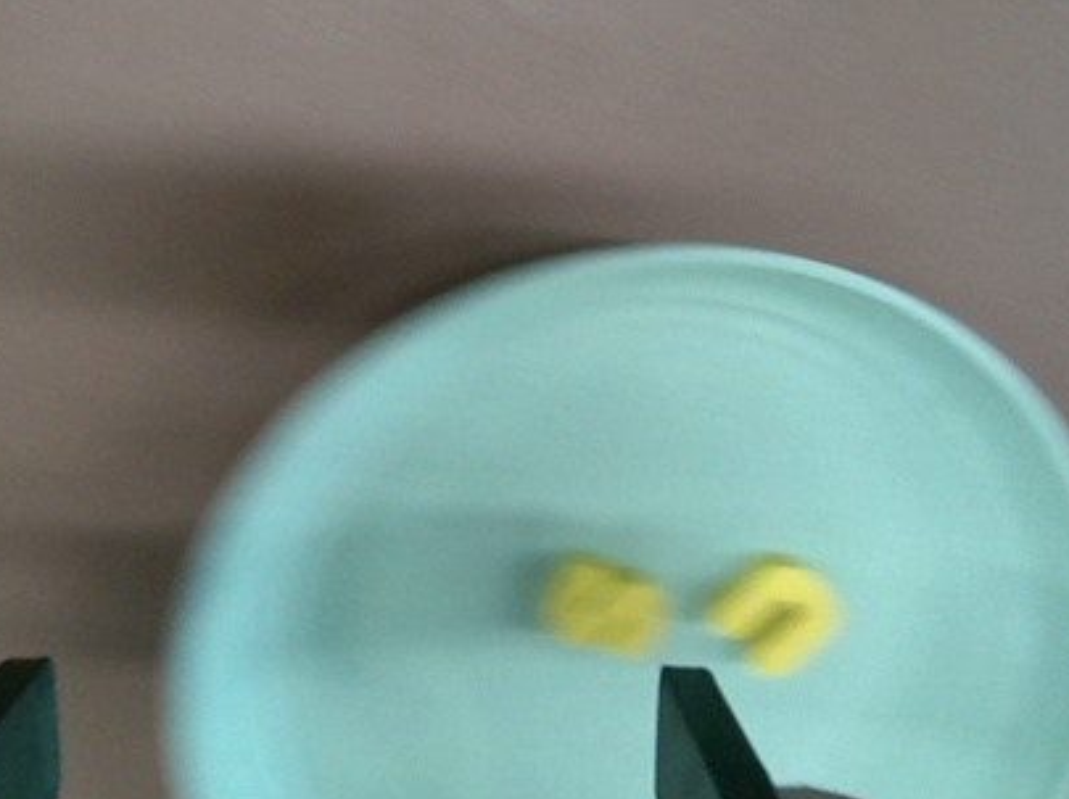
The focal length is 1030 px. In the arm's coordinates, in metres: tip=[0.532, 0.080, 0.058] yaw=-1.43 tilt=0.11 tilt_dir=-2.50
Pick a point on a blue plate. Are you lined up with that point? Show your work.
Blue plate: pixel (407, 771)
Going straight down, the gripper lands at: (366, 546)
Gap right in the picture ≈ 0.008 m
Gap up in the picture ≈ -0.057 m
Picture right, in the arm's axes = (cos(yaw), sin(yaw)) = (cos(-1.43), sin(-1.43)) = (0.140, -0.990)
Picture up, in the arm's axes = (-sin(yaw), cos(yaw)) = (0.990, 0.140)
Move = gap right * picture right + gap up * picture up = 0.008 * (0.140, -0.990) + (-0.057) * (0.990, 0.140) = (-0.055, -0.016) m
Goal = tip + move = (0.532, 0.080) + (-0.055, -0.016) = (0.477, 0.064) m
Length of the move = sqrt((-0.055)^2 + (-0.016)^2) = 0.057 m
Lined up (within 0.02 m)? 0.057 >= 0.02, so no
